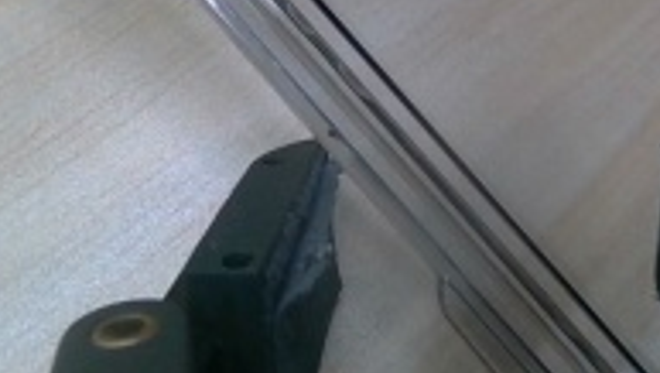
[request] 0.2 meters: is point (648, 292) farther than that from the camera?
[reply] No.
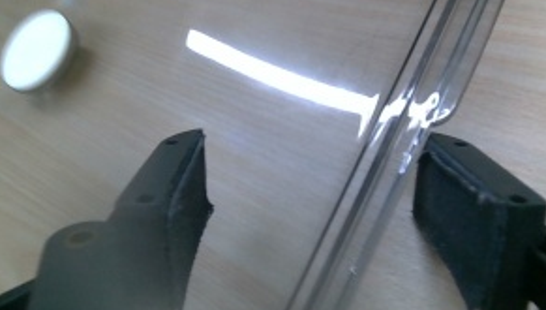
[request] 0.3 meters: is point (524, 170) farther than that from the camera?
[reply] No.
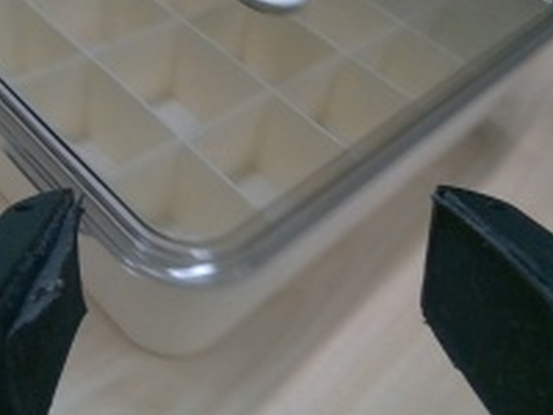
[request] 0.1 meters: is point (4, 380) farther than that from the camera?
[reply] No.
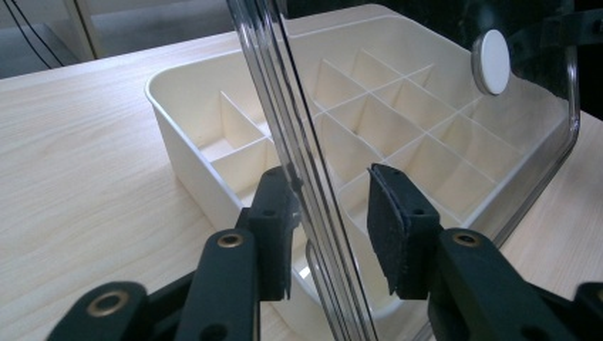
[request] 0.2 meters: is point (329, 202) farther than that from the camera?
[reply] No.
